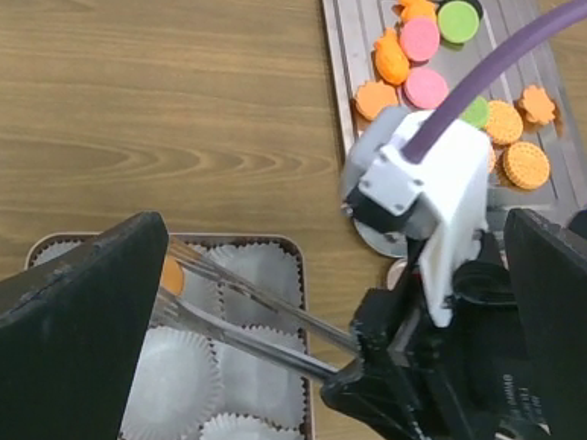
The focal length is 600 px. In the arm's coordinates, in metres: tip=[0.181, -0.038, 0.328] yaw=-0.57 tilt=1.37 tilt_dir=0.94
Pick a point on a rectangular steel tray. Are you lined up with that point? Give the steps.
Rectangular steel tray: at (198, 239)
Spot straight below the gripper: (224, 373)
Gap right in the image ~ -0.026 m
Gap up in the image ~ 0.095 m
Image right, in the arm's axes = (cos(yaw), sin(yaw)) = (cos(-0.57), sin(-0.57)) = (0.842, -0.540)
Image up, in the arm's axes = (-sin(yaw), cos(yaw)) = (0.540, 0.842)
Move = gap right * image right + gap up * image up = -0.026 * (0.842, -0.540) + 0.095 * (0.540, 0.842) = (0.029, 0.094) m
New position = tip + move = (0.181, -0.038) + (0.029, 0.094) = (0.210, 0.056) m
Length of the move = sqrt(0.029**2 + 0.094**2) = 0.098 m
Lined up (within 0.02 m)? 0.098 >= 0.02, so no
